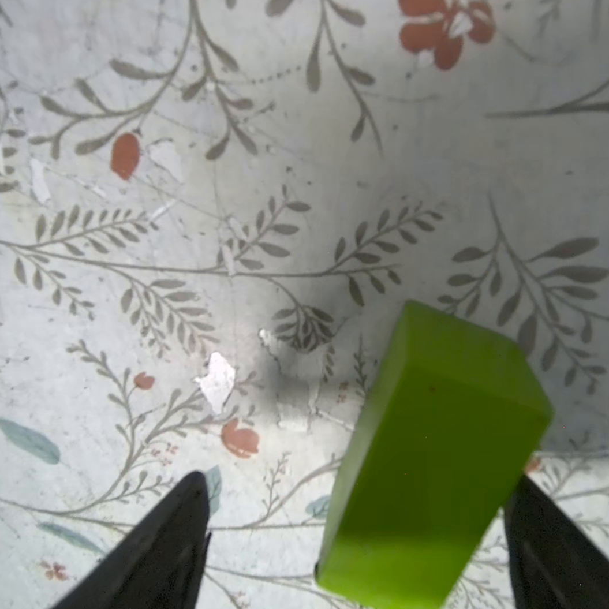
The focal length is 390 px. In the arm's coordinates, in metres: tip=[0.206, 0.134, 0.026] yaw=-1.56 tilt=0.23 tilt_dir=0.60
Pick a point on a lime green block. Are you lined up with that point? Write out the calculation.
Lime green block: pixel (428, 461)
Where the gripper would land: (353, 494)
Gap right in the image ~ 0.016 m
Gap up in the image ~ 0.020 m
Image right, in the arm's axes = (cos(yaw), sin(yaw)) = (cos(-1.56), sin(-1.56)) = (0.011, -1.000)
Image up, in the arm's axes = (-sin(yaw), cos(yaw)) = (1.000, 0.011)
Move = gap right * image right + gap up * image up = 0.016 * (0.011, -1.000) + 0.020 * (1.000, 0.011) = (0.020, -0.016) m
Goal = tip + move = (0.206, 0.134) + (0.020, -0.016) = (0.226, 0.118) m
Distance to move = sqrt(0.020**2 + (-0.016)**2) = 0.026 m
Lined up (within 0.02 m)? 0.026 >= 0.02, so no
